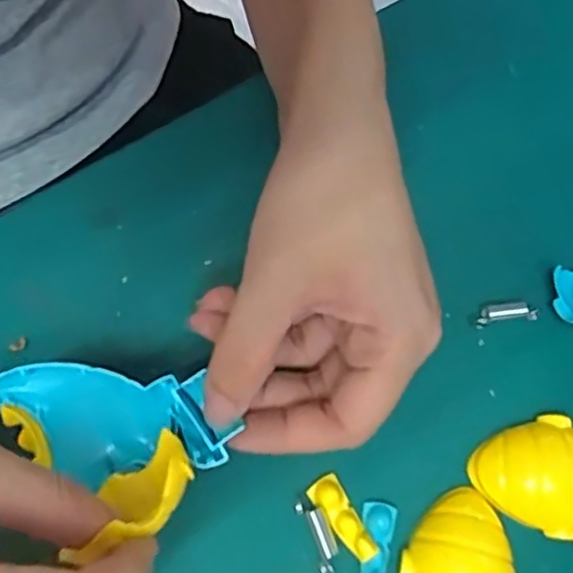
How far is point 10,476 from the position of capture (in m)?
0.18

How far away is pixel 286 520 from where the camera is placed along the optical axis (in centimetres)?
23.6

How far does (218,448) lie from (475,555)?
0.299ft

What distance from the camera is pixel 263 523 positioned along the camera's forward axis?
0.24m

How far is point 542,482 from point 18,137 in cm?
26.8

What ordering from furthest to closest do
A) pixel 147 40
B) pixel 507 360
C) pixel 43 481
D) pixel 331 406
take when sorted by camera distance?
1. pixel 147 40
2. pixel 507 360
3. pixel 331 406
4. pixel 43 481

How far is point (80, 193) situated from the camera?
0.27 meters

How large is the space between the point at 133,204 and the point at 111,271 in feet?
0.10

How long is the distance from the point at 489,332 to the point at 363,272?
3.22 inches

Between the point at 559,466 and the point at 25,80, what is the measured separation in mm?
274

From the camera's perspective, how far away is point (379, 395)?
20.6 cm

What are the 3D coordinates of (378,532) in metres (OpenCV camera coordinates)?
(0.031, 0.082, 0.233)

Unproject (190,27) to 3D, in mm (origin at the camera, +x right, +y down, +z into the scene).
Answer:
(-61, -165, 421)

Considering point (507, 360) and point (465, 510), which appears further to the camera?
point (507, 360)

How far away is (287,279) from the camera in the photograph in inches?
7.92

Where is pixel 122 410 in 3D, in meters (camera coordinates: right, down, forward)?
(-0.055, 0.041, 0.229)

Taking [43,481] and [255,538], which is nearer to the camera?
[43,481]

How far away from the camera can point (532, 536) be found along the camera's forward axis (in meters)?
0.23

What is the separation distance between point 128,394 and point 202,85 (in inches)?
9.30

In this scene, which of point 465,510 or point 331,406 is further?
point 465,510

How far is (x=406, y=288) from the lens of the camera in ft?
0.67

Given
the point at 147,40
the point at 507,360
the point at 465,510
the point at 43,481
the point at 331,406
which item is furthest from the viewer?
the point at 147,40

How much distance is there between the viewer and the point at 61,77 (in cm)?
31.7
